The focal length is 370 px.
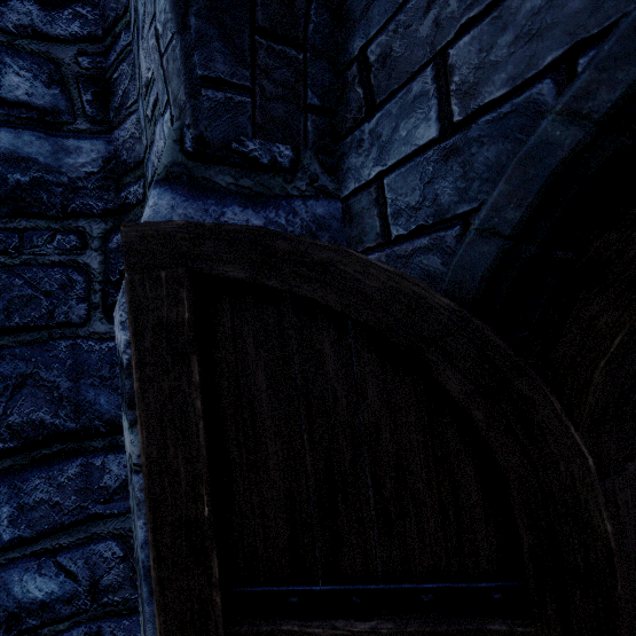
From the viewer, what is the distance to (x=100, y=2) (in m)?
2.24

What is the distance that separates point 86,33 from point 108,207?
109 centimetres

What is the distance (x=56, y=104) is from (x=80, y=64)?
292mm

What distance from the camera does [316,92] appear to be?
3.70ft

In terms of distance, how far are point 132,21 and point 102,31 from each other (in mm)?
433

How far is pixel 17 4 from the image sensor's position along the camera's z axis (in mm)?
2121

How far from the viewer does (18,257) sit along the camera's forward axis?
2.01 meters

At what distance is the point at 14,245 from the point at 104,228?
0.45 metres

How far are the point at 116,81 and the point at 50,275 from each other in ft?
3.94

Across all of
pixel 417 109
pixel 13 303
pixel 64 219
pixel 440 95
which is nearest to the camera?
pixel 440 95

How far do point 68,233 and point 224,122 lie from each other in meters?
1.66

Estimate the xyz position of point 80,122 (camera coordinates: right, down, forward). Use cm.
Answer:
(-142, -118, 219)

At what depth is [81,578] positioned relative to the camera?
2.03 meters

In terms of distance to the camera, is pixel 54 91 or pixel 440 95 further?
pixel 54 91

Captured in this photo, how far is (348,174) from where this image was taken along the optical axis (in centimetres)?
114

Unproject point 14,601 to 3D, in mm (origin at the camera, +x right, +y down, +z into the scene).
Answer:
(-1545, 1439, 1876)

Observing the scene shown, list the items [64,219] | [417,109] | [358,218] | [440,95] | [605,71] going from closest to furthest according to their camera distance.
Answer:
[605,71], [440,95], [417,109], [358,218], [64,219]

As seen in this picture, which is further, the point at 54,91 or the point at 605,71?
the point at 54,91

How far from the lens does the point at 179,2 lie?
906mm

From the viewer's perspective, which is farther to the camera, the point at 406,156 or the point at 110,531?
the point at 110,531

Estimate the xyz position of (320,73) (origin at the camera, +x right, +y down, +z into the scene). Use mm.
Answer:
(8, -754, 1125)

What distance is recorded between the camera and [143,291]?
71cm

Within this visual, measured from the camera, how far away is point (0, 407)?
1.92 meters
